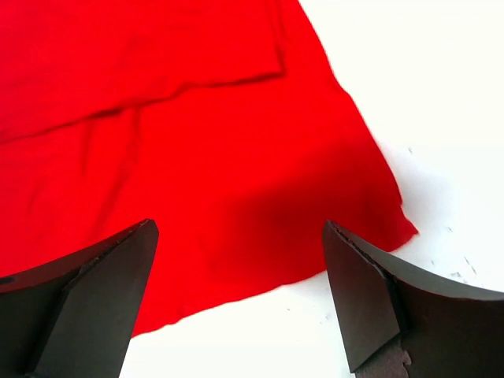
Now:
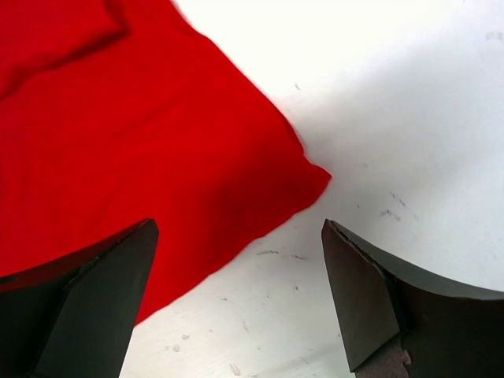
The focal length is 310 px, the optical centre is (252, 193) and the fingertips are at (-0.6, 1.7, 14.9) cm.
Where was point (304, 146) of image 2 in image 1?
[402, 198]
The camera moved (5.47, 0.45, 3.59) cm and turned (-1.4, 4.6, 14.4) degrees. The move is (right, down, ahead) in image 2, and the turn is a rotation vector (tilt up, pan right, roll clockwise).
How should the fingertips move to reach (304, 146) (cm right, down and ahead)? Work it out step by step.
In image 1: (402, 198)
Lens distortion: small
Without the rotation = (402, 198) rotated by (1.4, -4.6, -14.4) degrees = (369, 157)
Parallax in x = 369 − 304 = 65 px
Pixels from centre = 369 − 252 = 117 px
Depth = (focal length × move right − pixels from centre × move ahead) / parallax = (310 × 5.47 − 117 × 3.59) / 65 = (1695.7 − 420.03) / 65 = 1275.67 / 65 = 19.6 cm
Right of the camera = (x − centre x) × depth / focal length = (304 − 252) × 19.6 / 310 = 3.3 cm
Down from the camera = (y − centre y) × depth / focal length = (146 − 193) × 19.6 / 310 = -3.0 cm
From the fingertips = (right, down, depth) − fingertips = (3.3, -3.0, 19.6) − (-0.6, 1.7, 14.9) = (3.9, -4.7, 4.7) cm
Is that point where the fingertips would close? no
